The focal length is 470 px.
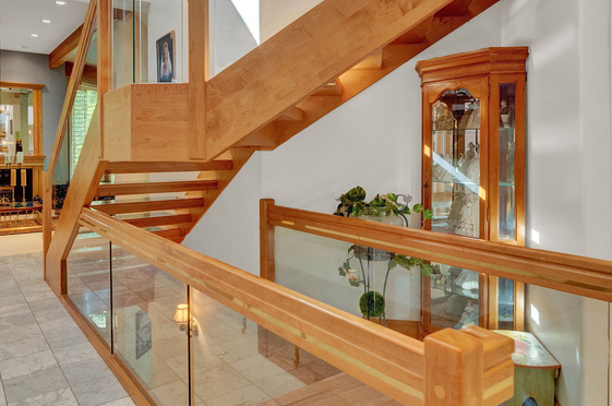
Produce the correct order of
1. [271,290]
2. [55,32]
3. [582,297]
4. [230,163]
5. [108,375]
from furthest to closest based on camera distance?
[55,32] → [230,163] → [108,375] → [582,297] → [271,290]

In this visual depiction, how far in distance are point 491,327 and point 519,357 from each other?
0.16 meters

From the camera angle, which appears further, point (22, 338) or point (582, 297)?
point (22, 338)

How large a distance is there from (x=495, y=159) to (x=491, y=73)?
565 mm

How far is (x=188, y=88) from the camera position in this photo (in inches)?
91.2

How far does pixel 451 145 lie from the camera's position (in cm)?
340

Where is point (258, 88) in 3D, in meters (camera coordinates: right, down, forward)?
(-0.23, -0.55, 2.16)

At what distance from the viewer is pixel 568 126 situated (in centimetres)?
228

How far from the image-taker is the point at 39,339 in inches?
133

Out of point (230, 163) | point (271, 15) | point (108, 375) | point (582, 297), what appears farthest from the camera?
point (230, 163)

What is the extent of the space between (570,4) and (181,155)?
2.04m

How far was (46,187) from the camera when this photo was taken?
4.75 meters

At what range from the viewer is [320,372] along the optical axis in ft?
4.48

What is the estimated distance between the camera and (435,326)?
2.38m

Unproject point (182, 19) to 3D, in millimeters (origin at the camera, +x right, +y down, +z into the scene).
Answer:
(-645, -961, 2293)

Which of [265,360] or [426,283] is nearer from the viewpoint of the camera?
[265,360]

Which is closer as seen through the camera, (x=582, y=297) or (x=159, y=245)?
(x=582, y=297)

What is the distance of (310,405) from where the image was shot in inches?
55.7

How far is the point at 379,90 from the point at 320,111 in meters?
1.02

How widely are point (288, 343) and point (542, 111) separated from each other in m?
2.05

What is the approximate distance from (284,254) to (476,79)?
5.69 ft

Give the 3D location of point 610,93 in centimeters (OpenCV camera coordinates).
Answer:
(136, -50, 209)

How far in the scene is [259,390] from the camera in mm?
1658
